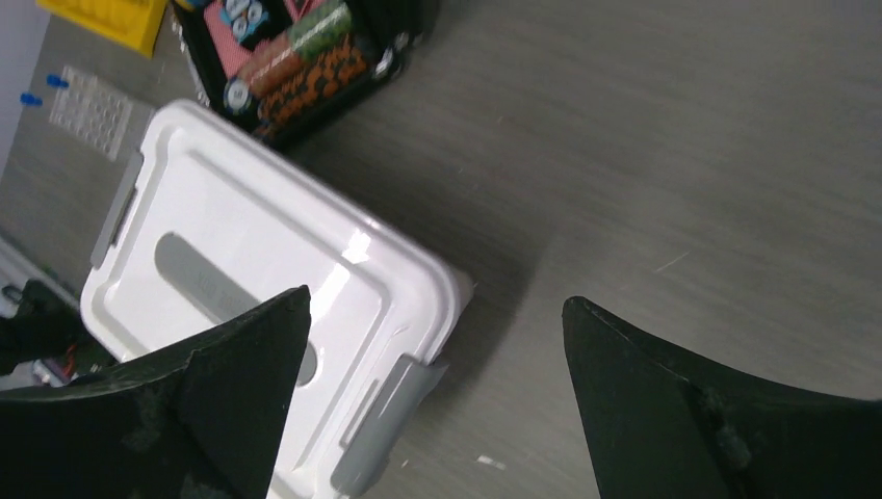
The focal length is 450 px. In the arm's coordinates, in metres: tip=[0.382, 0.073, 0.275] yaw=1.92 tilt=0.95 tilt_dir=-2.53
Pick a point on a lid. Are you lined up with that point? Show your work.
Lid: at (231, 229)
Where the gripper would land, going straight down: (541, 276)
Error right in the image: about -0.201 m
Error up in the image: about 0.035 m
Image right, in the arm's axes = (cos(yaw), sin(yaw)) = (cos(1.92), sin(1.92)) = (-0.342, 0.940)
Image up, in the arm's axes = (-sin(yaw), cos(yaw)) = (-0.940, -0.342)
Move = error right * image right + error up * image up = -0.201 * (-0.342, 0.940) + 0.035 * (-0.940, -0.342) = (0.036, -0.201) m
New position = tip + move = (0.382, 0.073) + (0.036, -0.201) = (0.418, -0.128) m
Distance to move = sqrt(0.036^2 + (-0.201)^2) = 0.204 m
Lined up (within 0.02 m)? 0.204 >= 0.02, so no
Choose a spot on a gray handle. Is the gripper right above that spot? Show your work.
Gray handle: at (412, 379)
Where the gripper would land, going straight down: (541, 276)
Error right in the image: about -0.058 m
Error up in the image: about -0.060 m
Image right, in the arm's axes = (cos(yaw), sin(yaw)) = (cos(1.92), sin(1.92)) = (-0.342, 0.940)
Image up, in the arm's axes = (-sin(yaw), cos(yaw)) = (-0.940, -0.342)
Move = error right * image right + error up * image up = -0.058 * (-0.342, 0.940) + (-0.060) * (-0.940, -0.342) = (0.076, -0.034) m
New position = tip + move = (0.382, 0.073) + (0.076, -0.034) = (0.458, 0.039) m
Distance to move = sqrt(0.076^2 + (-0.034)^2) = 0.083 m
Lined up (within 0.02 m)? 0.083 >= 0.02, so no
